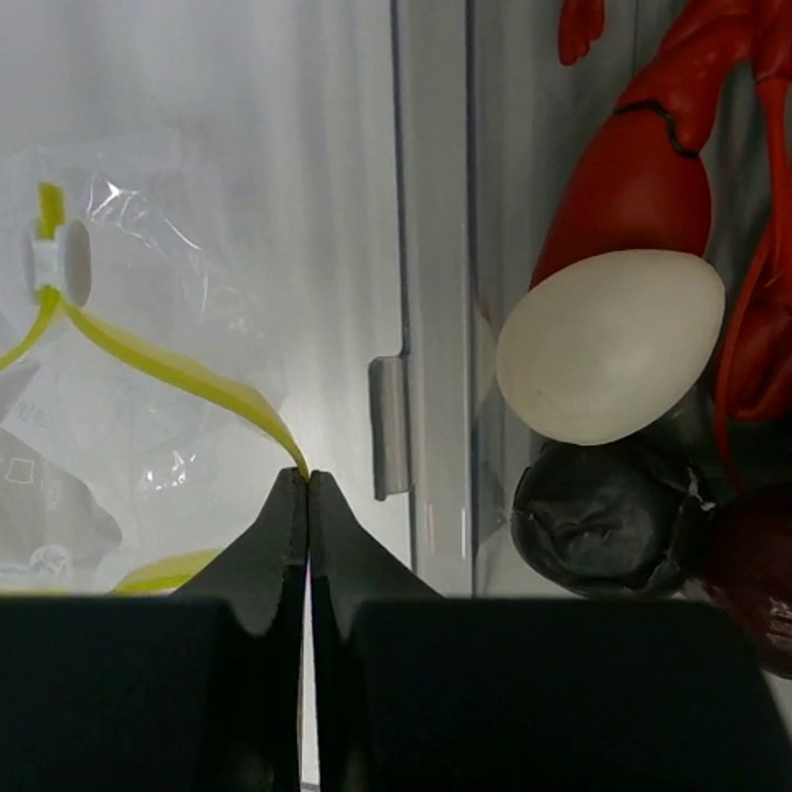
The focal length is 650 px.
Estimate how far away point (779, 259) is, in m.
0.158
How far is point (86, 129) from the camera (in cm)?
25.0
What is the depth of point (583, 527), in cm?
18.4
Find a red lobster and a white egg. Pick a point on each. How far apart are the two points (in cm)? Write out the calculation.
Red lobster: at (636, 193), depth ≈ 17.4 cm
White egg: at (611, 339), depth ≈ 16.1 cm
Difference in the image plane ≈ 4.3 cm
Depth difference = 17.4 - 16.1 = 1.3 cm
Total distance = √(difference in the image plane² + depth difference²) = √(4.3² + 1.3²) = 4.5 cm
